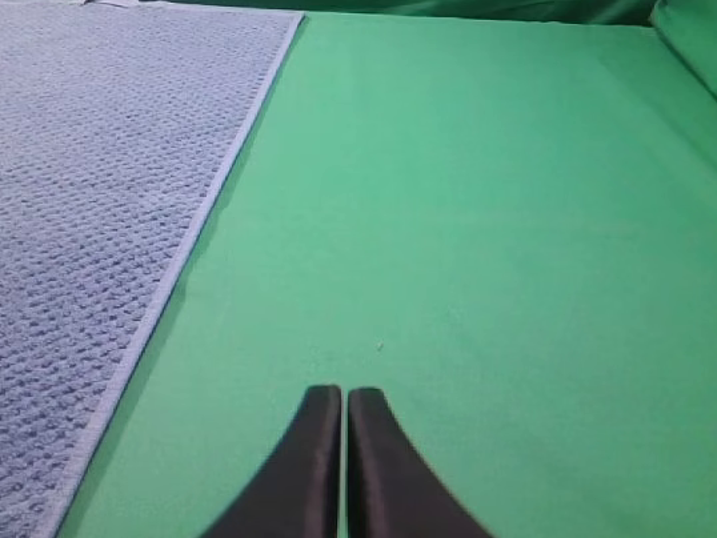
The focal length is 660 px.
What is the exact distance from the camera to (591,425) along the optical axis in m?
0.278

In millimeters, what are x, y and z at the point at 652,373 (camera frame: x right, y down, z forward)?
(131, 46, 300)

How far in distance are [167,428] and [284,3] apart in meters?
0.554

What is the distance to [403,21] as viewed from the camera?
642mm

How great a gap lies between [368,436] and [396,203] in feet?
1.019

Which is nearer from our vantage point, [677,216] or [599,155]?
[677,216]

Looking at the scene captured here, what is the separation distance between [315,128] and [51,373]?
255 mm

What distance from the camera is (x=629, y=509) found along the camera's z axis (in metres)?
0.250

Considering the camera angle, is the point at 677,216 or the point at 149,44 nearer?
the point at 677,216

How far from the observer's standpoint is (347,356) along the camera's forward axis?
304mm

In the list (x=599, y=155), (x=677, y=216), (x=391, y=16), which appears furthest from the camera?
(x=391, y=16)

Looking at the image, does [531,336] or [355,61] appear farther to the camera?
[355,61]

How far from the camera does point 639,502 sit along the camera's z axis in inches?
9.93

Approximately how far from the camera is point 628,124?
18.92 inches

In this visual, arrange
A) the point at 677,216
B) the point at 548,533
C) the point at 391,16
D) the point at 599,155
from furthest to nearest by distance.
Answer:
the point at 391,16 > the point at 599,155 > the point at 677,216 > the point at 548,533

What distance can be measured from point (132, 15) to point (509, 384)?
543mm

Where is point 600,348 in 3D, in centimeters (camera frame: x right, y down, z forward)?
(11.2, 3.7, 31.2)

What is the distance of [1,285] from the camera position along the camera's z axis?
332 millimetres

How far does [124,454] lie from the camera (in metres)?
0.262

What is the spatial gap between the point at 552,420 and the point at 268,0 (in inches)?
22.73

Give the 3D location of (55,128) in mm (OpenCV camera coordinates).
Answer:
(-214, -100, 459)

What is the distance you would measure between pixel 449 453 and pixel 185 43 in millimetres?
466

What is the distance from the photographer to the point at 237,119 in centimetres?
47.5
